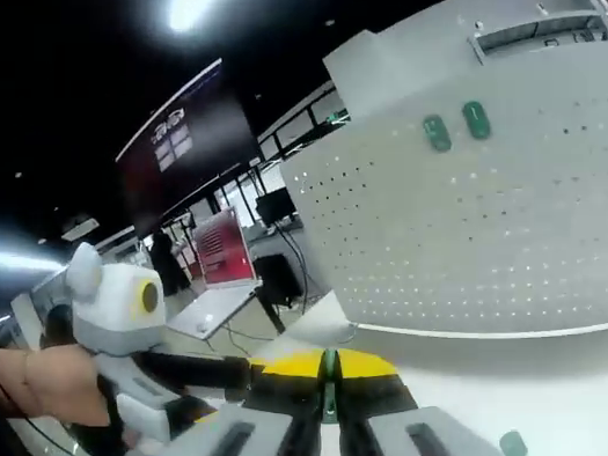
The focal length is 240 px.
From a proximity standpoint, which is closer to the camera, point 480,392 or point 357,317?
point 480,392

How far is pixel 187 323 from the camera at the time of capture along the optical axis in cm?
66.4

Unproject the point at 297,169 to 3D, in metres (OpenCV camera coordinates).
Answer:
(-0.013, -0.104, 0.426)

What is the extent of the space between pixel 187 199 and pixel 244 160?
23.8cm

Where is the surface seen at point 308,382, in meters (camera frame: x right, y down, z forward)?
(0.001, 0.053, 0.073)

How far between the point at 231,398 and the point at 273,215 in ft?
9.314

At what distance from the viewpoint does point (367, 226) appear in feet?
1.208

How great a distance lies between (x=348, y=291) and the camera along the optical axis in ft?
1.530

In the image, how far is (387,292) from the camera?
0.393 metres

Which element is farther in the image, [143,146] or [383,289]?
[143,146]

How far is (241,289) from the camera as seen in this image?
73.0 cm

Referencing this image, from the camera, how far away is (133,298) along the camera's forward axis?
13.5cm

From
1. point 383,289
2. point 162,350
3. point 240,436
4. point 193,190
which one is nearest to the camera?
point 240,436

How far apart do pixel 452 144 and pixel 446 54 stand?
2.699m

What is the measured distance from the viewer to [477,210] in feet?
0.778

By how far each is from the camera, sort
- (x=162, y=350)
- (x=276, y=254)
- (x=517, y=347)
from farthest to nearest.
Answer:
(x=276, y=254) → (x=517, y=347) → (x=162, y=350)

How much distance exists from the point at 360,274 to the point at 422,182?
0.685 ft

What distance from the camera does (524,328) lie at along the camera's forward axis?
22.4 cm

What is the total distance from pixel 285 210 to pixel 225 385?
2.867 metres

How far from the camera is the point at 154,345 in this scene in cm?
15.4

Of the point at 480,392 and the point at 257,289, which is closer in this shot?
the point at 480,392

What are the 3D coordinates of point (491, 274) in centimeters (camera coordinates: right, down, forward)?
(24.4, 6.1, 24.8)

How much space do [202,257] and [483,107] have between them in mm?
966
